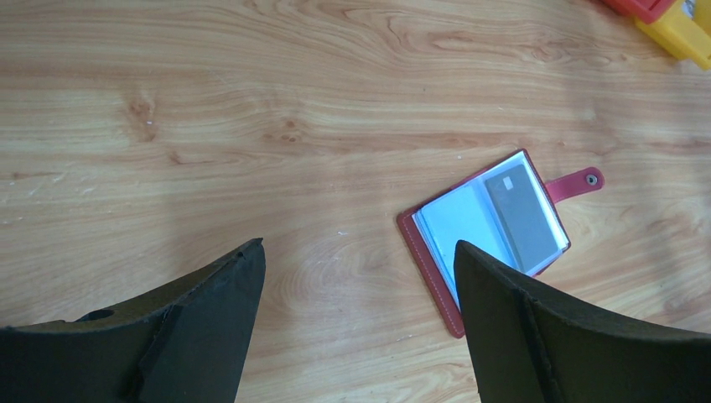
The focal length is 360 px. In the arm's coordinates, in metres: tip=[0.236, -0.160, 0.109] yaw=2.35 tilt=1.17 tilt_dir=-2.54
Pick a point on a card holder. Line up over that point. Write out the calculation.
Card holder: pixel (474, 211)
Going straight down, the gripper lands at: (301, 264)
Gap right in the image ≈ 0.138 m
Gap up in the image ≈ 0.047 m
Image right, in the arm's axes = (cos(yaw), sin(yaw)) = (cos(2.35), sin(2.35)) = (-0.703, 0.711)
Image up, in the arm's axes = (-sin(yaw), cos(yaw)) = (-0.711, -0.703)
Move = gap right × image right + gap up × image up = 0.138 × (-0.703, 0.711) + 0.047 × (-0.711, -0.703) = (-0.130, 0.065) m
Target = tip + move = (0.236, -0.160) + (-0.130, 0.065) = (0.106, -0.095) m
Length of the move = √((-0.130)² + 0.065²) = 0.145 m
Lined up to begin with (within 0.02 m)? 0.145 ≥ 0.02, so no
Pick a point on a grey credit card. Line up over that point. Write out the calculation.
Grey credit card: pixel (510, 186)
Going straight down, the gripper lands at: (301, 264)
Gap right in the image ≈ 0.178 m
Gap up in the image ≈ 0.073 m
Image right, in the arm's axes = (cos(yaw), sin(yaw)) = (cos(2.35), sin(2.35)) = (-0.703, 0.711)
Image up, in the arm's axes = (-sin(yaw), cos(yaw)) = (-0.711, -0.703)
Move = gap right × image right + gap up × image up = 0.178 × (-0.703, 0.711) + 0.073 × (-0.711, -0.703) = (-0.177, 0.075) m
Target = tip + move = (0.236, -0.160) + (-0.177, 0.075) = (0.059, -0.085) m
Length of the move = √((-0.177)² + 0.075²) = 0.192 m
Lined up to begin with (within 0.02 m)? 0.192 ≥ 0.02, so no
